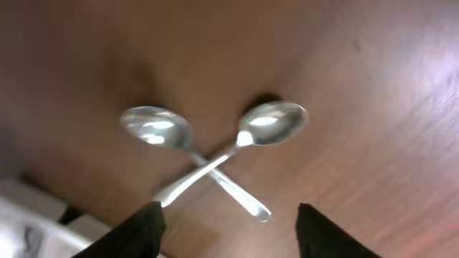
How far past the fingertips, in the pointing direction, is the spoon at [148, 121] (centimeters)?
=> 13.7 cm.
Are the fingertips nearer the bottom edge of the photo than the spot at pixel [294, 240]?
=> No.
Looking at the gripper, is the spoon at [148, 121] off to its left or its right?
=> Left.
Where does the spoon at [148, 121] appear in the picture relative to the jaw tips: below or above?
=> Above.
